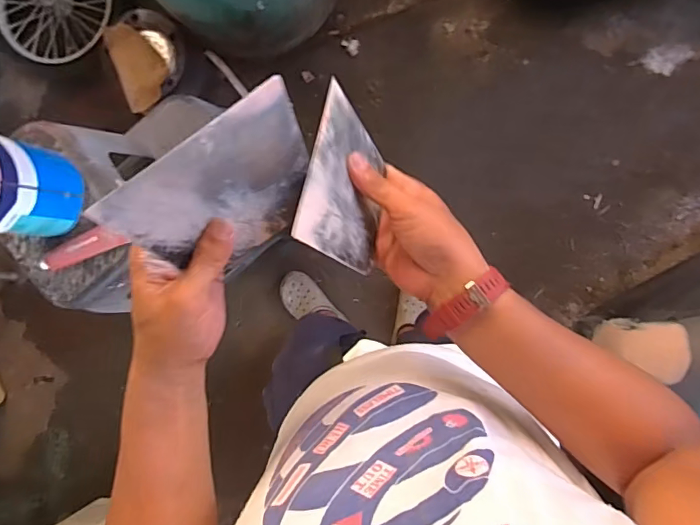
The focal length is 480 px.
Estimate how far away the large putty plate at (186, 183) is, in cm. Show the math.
Endpoints: (87, 219), (283, 79)
Physical size ~ 17.1 cm
Size in the image = sqrt((283 - 87)**2 + (219 - 79)**2) = 241 px
Distance from the camera = focal length * physical size / size in the image = 480 * 17.1 / 241 = 34.1 cm
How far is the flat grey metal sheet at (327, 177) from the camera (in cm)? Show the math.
Endpoints: (340, 85), (300, 242)
Physical size ~ 13.5 cm
Size in the image = sqrt((340 - 300)**2 + (242 - 85)**2) = 162 px
Distance from the camera = focal length * physical size / size in the image = 480 * 13.5 / 162 = 40.0 cm
